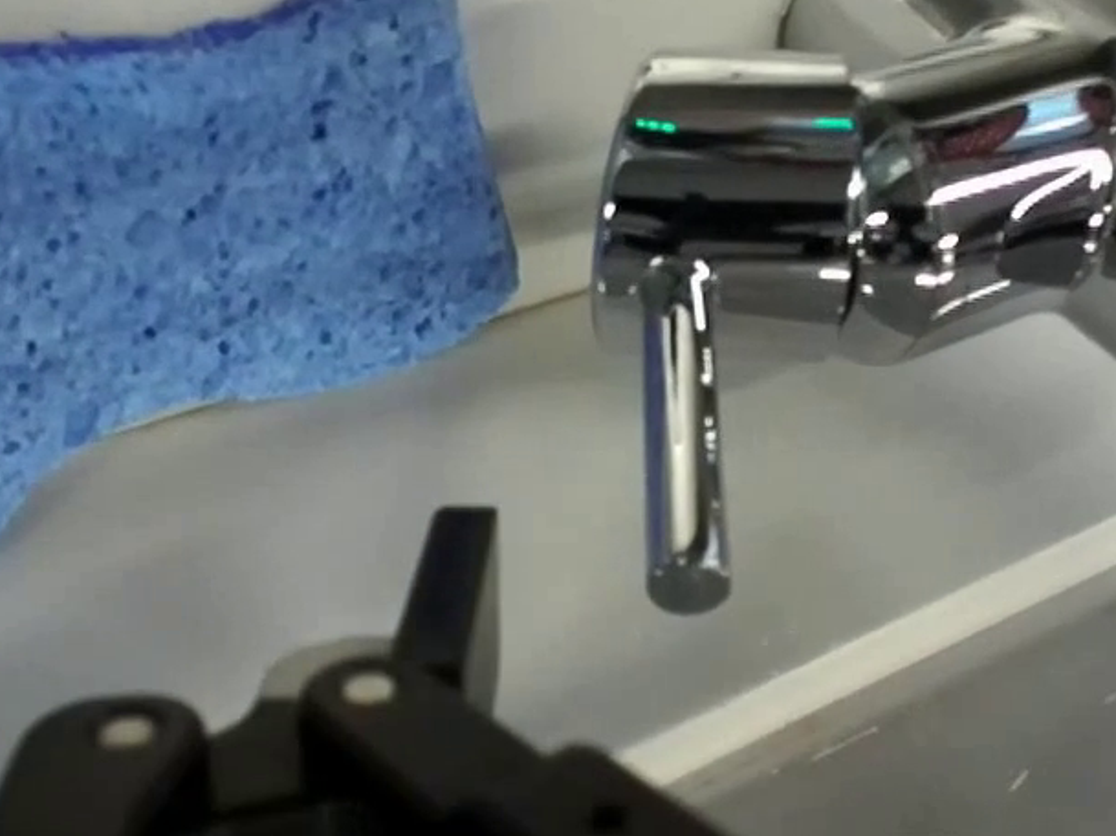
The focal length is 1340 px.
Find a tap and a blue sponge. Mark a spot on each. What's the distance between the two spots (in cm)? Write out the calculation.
Tap: at (1003, 151), depth ≈ 20.3 cm
Blue sponge: at (66, 239), depth ≈ 19.2 cm
Offset across the image ≈ 13.8 cm
Depth offset = 20.3 - 19.2 = 1.1 cm
Distance = √(offset across the image² + depth offset²) = √(13.8² + 1.1²) = 13.8 cm
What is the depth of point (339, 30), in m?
0.198
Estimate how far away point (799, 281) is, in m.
0.199
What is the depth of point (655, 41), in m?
0.251
